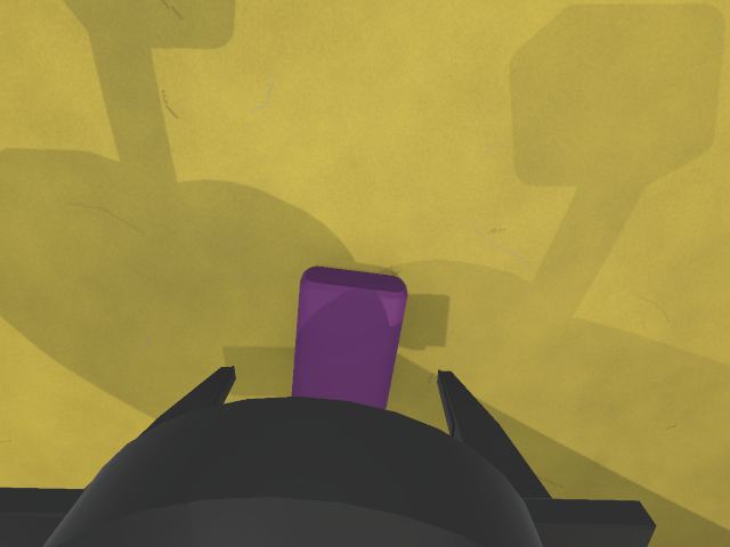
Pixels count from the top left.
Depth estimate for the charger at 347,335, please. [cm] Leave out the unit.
12.2

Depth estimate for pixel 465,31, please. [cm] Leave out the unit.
10.5

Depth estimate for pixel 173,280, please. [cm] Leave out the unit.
13.3

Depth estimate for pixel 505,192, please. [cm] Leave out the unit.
12.1

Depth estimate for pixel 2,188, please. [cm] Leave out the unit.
12.2

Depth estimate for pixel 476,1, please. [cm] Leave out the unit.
10.3

